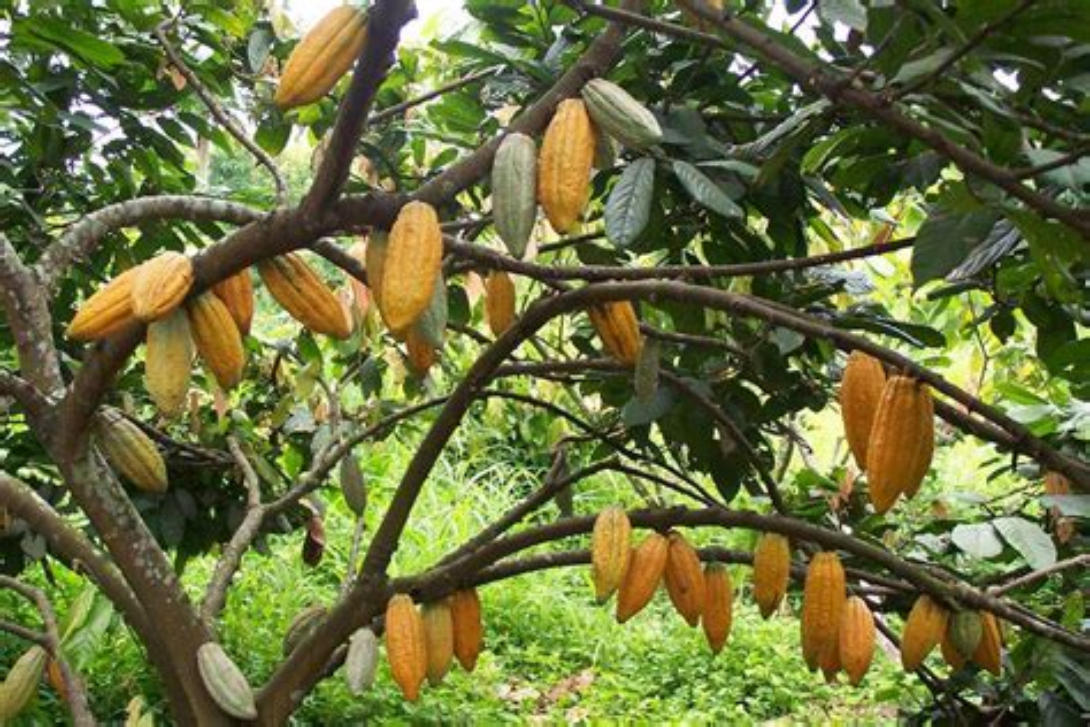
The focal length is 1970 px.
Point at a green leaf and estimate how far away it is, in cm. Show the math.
Position in the image: (631, 203)
Edge pixels: (617, 245), (645, 159)
Size in pixels = sqrt((645 - 617)^2 + (245 - 159)^2) = 90 px
Real size ≈ 13.2 cm
Depth = focal length * real size / size in pixels = 1970 * 13.2 / 90 = 288.9 cm
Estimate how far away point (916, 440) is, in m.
2.676
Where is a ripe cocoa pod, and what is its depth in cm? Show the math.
Position in the image: (566, 164)
Edge pixels: (562, 233), (573, 100)
Size in pixels = sqrt((573 - 562)^2 + (233 - 100)^2) = 133 px
Real size ≈ 18.3 cm
Depth = focal length * real size / size in pixels = 1970 * 18.3 / 133 = 271.1 cm
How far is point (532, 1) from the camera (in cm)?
387.1
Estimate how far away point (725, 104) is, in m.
3.668
